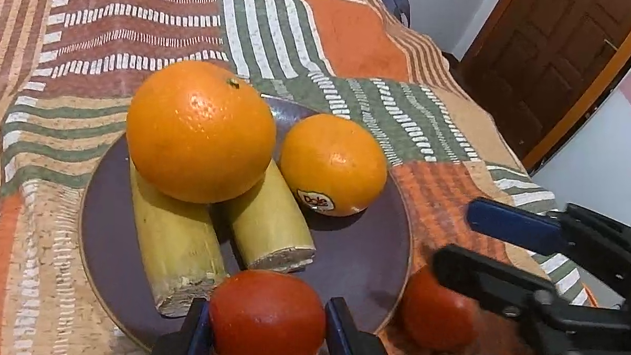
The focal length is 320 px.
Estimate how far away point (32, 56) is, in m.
0.219
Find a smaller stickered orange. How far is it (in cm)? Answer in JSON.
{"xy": [333, 163], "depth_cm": 16.3}
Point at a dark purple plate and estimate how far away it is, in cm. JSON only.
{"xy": [353, 264], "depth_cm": 17.9}
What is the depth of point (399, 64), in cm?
32.9
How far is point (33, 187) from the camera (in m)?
0.156
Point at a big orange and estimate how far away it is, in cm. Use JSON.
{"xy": [200, 131], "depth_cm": 11.3}
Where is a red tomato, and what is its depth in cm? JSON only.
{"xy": [266, 332], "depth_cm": 9.7}
